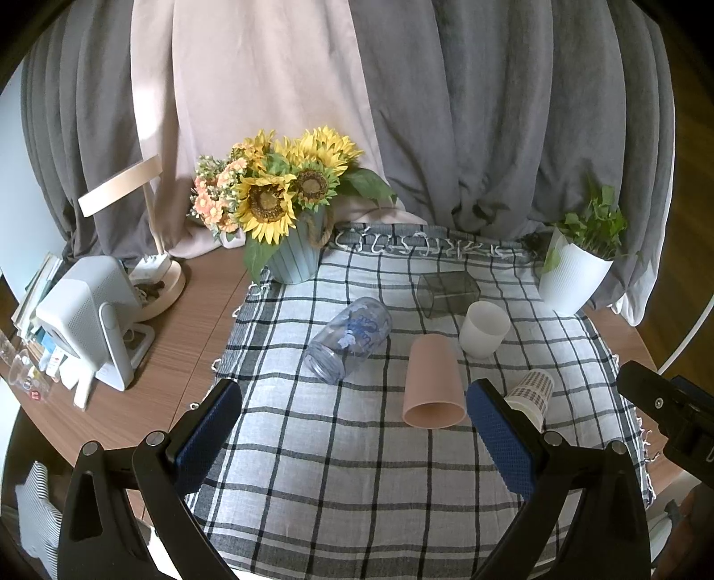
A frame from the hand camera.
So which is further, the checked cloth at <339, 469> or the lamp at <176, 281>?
lamp

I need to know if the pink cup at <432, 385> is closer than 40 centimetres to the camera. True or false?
True

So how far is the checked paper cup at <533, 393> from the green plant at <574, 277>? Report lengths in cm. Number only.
26.6

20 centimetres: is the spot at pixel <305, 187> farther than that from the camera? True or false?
True

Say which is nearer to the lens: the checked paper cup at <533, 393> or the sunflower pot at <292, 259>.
checked paper cup

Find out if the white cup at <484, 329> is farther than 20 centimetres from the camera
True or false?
True

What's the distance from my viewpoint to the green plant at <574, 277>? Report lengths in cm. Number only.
37.7

